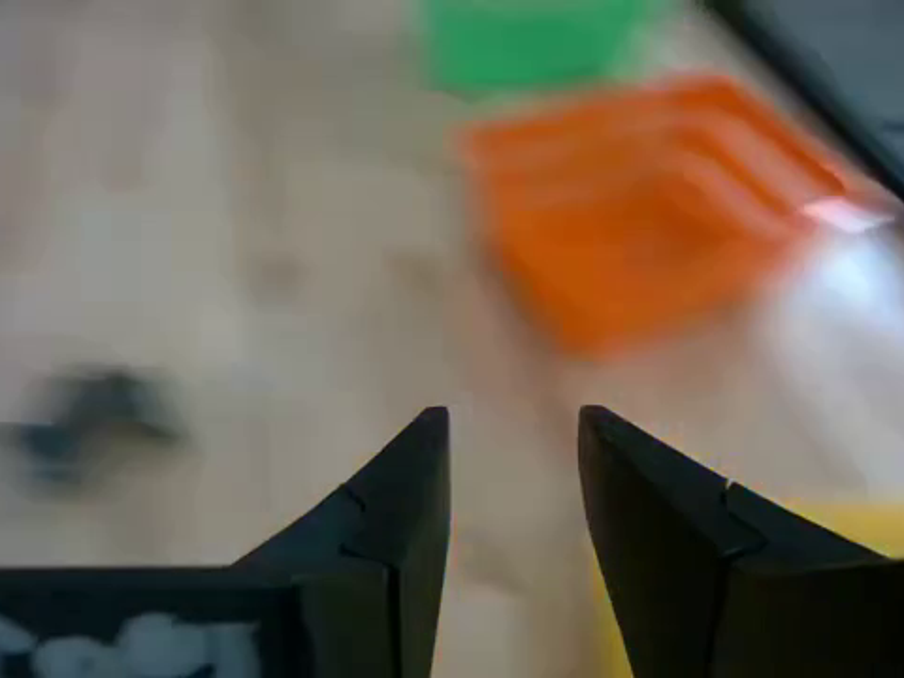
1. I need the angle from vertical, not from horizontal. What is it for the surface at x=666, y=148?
11°
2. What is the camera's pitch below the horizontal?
53°
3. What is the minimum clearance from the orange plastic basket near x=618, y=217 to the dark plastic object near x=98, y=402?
15.6 cm
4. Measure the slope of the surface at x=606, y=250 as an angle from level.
9°
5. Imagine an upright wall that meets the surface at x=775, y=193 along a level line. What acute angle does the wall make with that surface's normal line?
84°
